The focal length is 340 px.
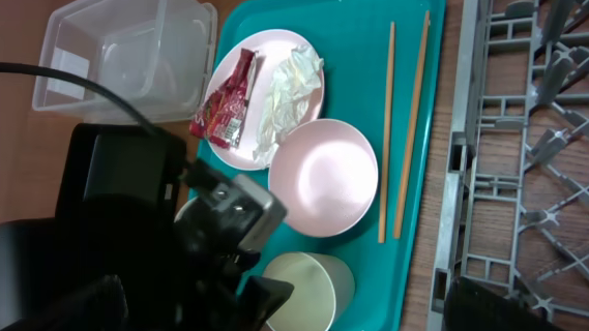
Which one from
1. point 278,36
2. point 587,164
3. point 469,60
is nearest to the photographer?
point 469,60

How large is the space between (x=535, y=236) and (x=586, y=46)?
0.164 m

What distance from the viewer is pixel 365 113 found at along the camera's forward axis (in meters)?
0.375

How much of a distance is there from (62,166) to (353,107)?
2.075 ft

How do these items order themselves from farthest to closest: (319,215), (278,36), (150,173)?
(150,173), (278,36), (319,215)

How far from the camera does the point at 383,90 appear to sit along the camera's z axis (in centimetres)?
36.9

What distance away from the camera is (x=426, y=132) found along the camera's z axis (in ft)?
1.083

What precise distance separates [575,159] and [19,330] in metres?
0.360

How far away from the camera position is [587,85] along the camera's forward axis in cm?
28.6

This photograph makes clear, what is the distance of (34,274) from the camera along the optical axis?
102 mm

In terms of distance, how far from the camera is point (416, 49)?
35.9 centimetres

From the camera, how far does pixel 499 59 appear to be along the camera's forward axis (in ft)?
1.053

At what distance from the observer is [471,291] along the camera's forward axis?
0.276 ft

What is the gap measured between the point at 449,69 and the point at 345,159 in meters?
0.137

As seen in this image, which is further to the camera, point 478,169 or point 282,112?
point 282,112

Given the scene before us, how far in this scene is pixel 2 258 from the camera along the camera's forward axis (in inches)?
3.98

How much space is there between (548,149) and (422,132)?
11.7 centimetres

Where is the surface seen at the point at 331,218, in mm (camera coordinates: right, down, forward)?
(40, 58, 364)

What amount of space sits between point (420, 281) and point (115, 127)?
0.517 m

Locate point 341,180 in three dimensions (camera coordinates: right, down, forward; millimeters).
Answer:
(51, 16, 368)

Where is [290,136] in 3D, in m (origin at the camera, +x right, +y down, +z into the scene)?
(-0.005, -0.031, 0.358)

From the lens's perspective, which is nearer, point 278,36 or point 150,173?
point 278,36

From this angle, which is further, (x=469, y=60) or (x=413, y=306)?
(x=413, y=306)
